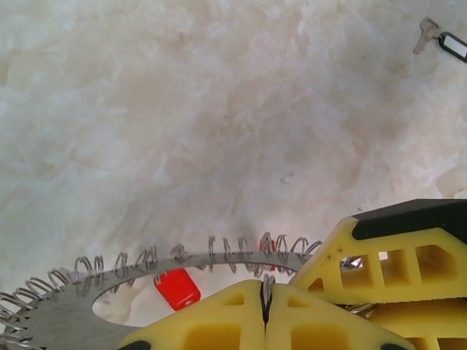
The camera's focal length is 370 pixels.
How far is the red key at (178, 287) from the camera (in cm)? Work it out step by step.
Real size ~ 2.3 cm
Endpoints: (164, 297), (191, 279)
Apparent size = sqrt((191 - 164)**2 + (297 - 279)**2) = 32 px
Depth = focal length * real size / apparent size = 370 * 2.3 / 32 = 26.6 cm
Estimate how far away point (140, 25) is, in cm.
31.9
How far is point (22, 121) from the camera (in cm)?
27.6
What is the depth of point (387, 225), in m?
0.111
